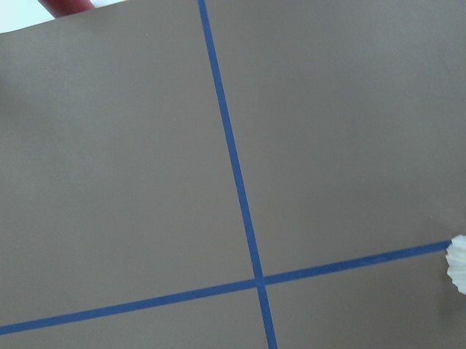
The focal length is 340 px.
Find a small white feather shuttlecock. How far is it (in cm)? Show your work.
Location: (459, 262)
Edge pixels: (455, 237), (455, 285)
Size in the image = 285 - 237 = 48 px
Physical size ≈ 5.4 cm
Depth = focal length · physical size / size in the image = 340 · 5.4 / 48 = 38.3 cm
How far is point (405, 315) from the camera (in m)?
0.387
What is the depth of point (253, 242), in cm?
41.8
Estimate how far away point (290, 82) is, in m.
0.449
